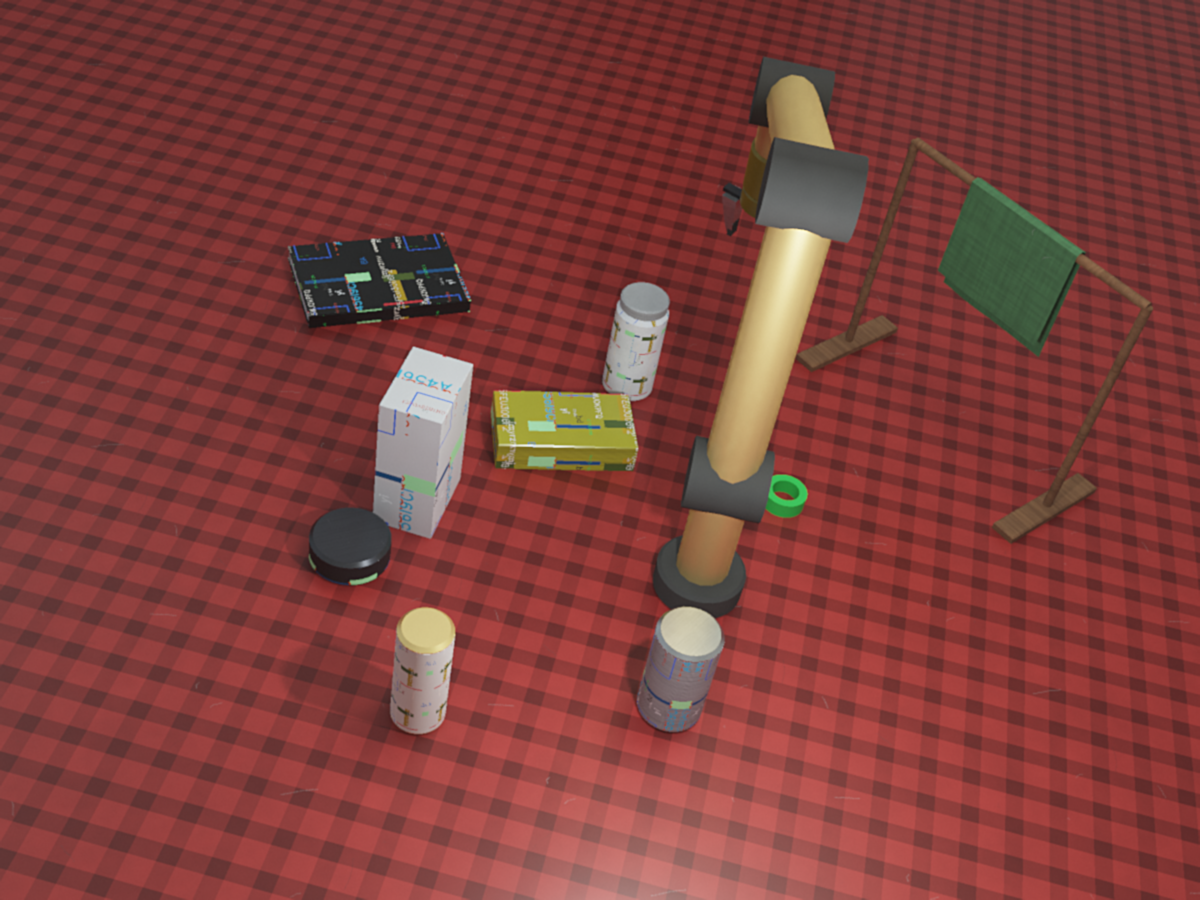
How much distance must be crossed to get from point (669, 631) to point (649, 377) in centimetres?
46.0

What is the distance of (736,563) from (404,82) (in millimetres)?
1029

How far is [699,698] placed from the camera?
4.778ft

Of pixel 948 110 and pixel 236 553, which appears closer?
pixel 236 553

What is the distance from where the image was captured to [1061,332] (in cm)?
204.9

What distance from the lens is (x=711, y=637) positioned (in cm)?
142.4

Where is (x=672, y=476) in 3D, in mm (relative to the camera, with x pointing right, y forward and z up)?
(84, 1744, -31)

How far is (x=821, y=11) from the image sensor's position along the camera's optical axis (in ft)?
8.555

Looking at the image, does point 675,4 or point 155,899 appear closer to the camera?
point 155,899

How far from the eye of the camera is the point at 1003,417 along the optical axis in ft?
6.248

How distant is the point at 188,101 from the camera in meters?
2.140

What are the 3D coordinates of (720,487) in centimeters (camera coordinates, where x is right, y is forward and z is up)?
(11.8, 147.8, -3.7)

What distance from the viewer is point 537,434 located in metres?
1.706

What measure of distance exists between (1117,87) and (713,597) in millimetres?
1470

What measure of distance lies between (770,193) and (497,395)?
58.1 centimetres

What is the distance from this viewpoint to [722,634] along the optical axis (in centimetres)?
143.0

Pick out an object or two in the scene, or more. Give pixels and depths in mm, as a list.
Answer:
- can (421, 670): 1370 mm

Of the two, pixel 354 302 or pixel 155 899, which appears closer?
pixel 155 899
